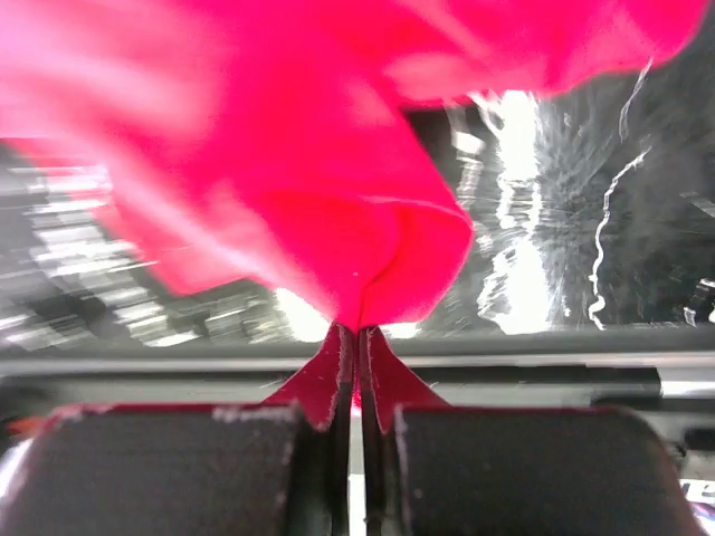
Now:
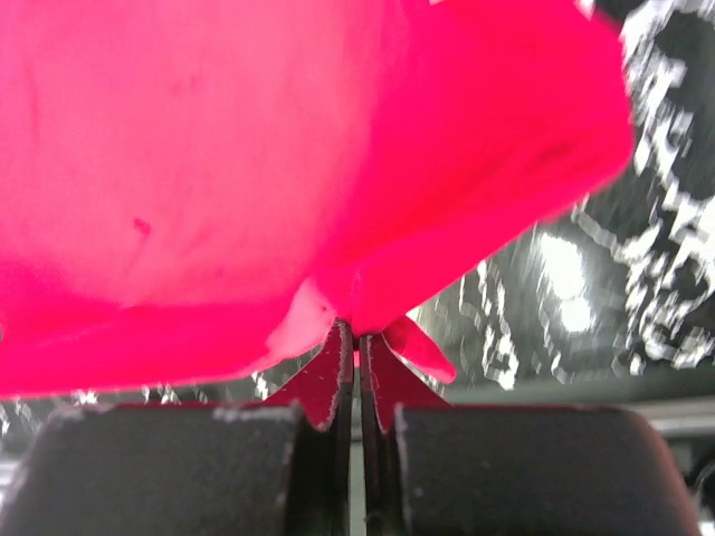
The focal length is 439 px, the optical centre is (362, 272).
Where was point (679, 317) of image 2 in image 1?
out of view
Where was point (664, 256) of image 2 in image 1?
out of view
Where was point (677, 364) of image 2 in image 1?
out of view
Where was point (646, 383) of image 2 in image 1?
out of view
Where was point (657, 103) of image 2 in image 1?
out of view
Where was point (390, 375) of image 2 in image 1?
on the gripper
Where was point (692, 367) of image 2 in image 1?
out of view
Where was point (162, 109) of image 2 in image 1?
out of view
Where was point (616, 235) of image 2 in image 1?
out of view
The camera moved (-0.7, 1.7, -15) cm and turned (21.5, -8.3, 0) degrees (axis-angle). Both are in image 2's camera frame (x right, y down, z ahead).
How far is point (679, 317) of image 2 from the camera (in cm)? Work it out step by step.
Same point in image 1: out of view, so can't triangulate
Estimated depth ~ 27.0 cm
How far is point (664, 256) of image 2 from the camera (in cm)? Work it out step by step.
Same point in image 1: out of view, so can't triangulate
Estimated depth ~ 26.1 cm
